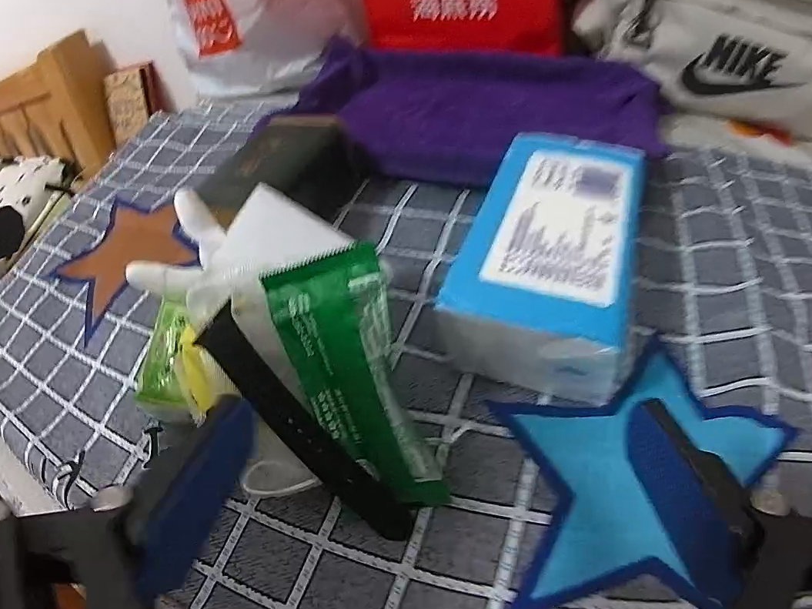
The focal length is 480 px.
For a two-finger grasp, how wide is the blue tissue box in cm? 8.7
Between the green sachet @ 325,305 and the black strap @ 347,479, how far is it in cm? 7.8
